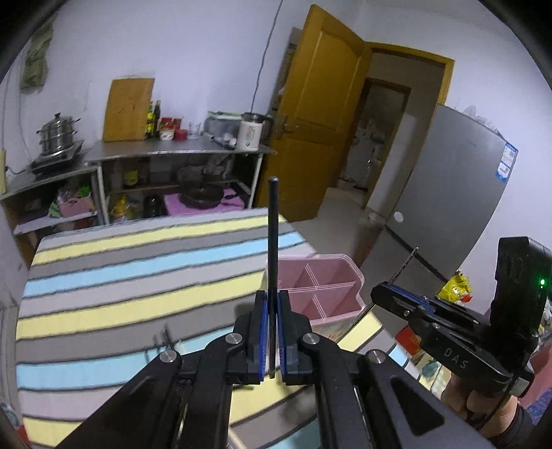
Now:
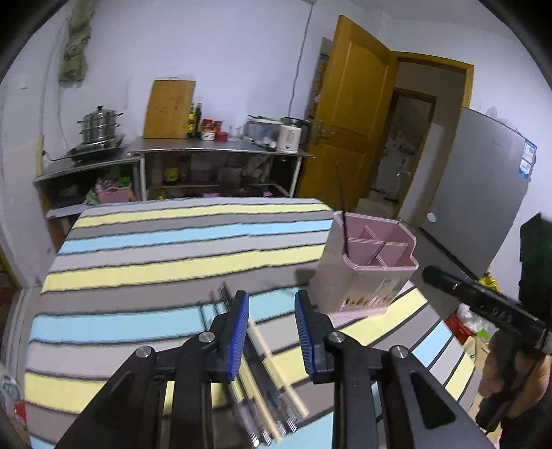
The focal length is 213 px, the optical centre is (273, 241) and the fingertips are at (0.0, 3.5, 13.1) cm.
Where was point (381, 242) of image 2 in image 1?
[321, 288]
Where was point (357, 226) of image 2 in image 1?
[294, 270]
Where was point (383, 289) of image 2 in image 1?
[324, 331]
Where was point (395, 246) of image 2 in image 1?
[338, 288]
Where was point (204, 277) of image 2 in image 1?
[147, 320]
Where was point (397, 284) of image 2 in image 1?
[339, 327]
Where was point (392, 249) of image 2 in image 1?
[333, 292]
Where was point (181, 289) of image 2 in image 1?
[128, 334]
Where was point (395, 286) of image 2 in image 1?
[338, 328]
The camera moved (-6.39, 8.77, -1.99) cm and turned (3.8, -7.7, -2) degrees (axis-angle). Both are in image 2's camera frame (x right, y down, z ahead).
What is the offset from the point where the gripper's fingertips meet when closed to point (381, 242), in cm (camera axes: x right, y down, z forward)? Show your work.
Same point in image 1: (321, 288)
Lens distortion: small
Without the rotation = (321, 288) rotated by (-3.8, 7.7, 2) degrees = (351, 308)
Disparity in y = 308 - 242 = 66 px
Pixels from centre = 308 - 241 = 67 px
Depth = (focal length * move down - pixels from centre * move ahead) / disparity = (213 * 8.77 - 67 * (-1.99)) / 66 = (1868.01 - (-133.33)) / 66 = 2001.34 / 66 = 30.3 cm
Right of the camera ~ 16.9 cm
Down from the camera ~ 0.3 cm
Offset = (right, down, depth) - fingertips = (16.9, 0.3, 30.3) - (0.0, 3.5, 13.1) = (16.9, -3.2, 17.2) cm
If I closed now, would that point be between the fingertips? no
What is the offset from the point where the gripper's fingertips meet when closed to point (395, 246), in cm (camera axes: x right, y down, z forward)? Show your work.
Same point in image 1: (338, 288)
Lens distortion: large, but it mostly cancels out here
Without the rotation = (338, 288) rotated by (-3.8, 7.7, 2) degrees = (370, 309)
Disparity in y = 309 - 246 = 63 px
Pixels from centre = 309 - 241 = 68 px
Depth = (focal length * move down - pixels from centre * move ahead) / disparity = (213 * 8.77 - 68 * (-1.99)) / 63 = (1868.01 - (-135.32)) / 63 = 2003.33 / 63 = 31.8 cm
Right of the camera ~ 20.8 cm
Down from the camera ~ 0.8 cm
Offset = (right, down, depth) - fingertips = (20.8, 0.8, 31.8) - (0.0, 3.5, 13.1) = (20.8, -2.7, 18.7) cm
If I closed now, would that point be between the fingertips? no
